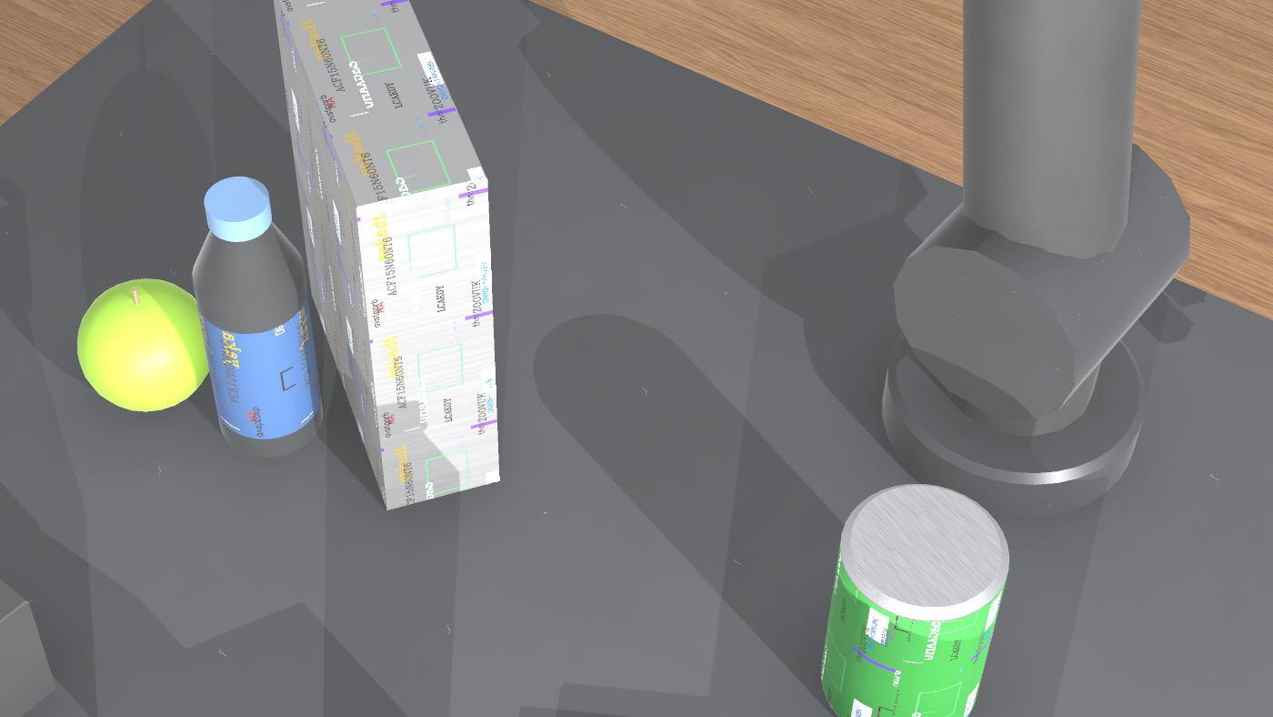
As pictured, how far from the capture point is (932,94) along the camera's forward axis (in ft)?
8.956

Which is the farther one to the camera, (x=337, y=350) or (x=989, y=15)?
(x=337, y=350)

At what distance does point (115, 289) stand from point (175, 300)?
32 millimetres

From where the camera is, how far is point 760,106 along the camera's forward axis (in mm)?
1319

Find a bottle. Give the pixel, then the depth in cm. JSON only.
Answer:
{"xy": [255, 324], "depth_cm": 106.3}

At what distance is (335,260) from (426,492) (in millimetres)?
129

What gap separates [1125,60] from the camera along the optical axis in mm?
962

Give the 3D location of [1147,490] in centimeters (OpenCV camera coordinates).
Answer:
(26.0, 6.7, 113.7)

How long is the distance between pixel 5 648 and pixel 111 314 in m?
0.195

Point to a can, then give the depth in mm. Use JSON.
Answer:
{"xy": [913, 604], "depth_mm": 954}

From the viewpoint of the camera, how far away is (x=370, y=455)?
3.703 feet

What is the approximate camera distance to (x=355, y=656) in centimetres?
106.1

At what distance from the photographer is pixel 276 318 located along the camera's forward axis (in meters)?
1.066

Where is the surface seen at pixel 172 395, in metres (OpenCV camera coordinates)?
(-0.235, 0.019, 1.129)

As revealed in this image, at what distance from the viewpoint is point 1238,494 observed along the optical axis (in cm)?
113.7

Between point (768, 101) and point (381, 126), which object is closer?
point (381, 126)

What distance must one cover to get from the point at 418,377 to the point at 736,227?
0.270 metres

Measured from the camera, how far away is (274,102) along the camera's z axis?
1.313 meters

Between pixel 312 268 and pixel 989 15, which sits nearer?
pixel 989 15
